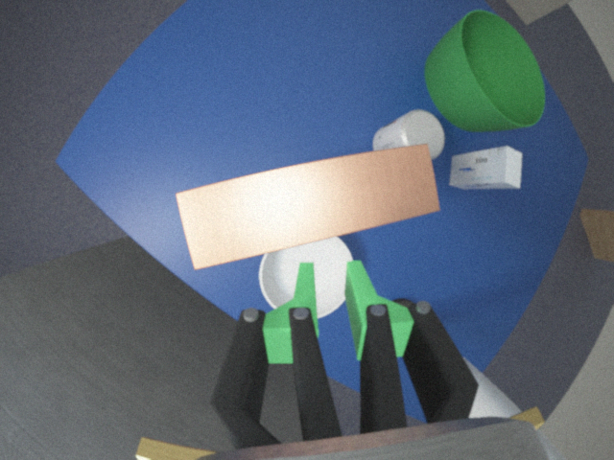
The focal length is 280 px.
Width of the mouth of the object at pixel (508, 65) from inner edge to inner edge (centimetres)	22.1
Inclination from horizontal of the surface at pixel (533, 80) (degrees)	88
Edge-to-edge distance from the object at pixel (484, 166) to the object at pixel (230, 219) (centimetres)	21.2
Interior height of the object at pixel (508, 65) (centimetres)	13.5
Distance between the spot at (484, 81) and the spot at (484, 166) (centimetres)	26.3
